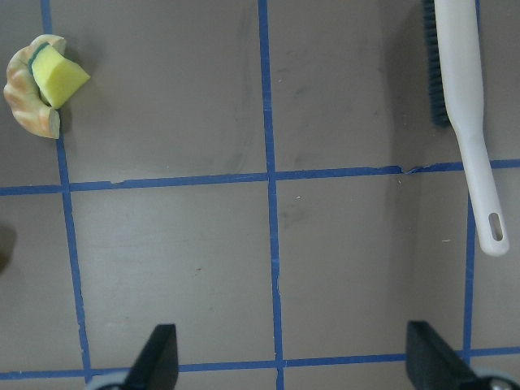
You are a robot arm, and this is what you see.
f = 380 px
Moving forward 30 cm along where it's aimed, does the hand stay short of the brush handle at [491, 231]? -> no
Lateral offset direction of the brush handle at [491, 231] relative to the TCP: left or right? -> Going by the photo, right.
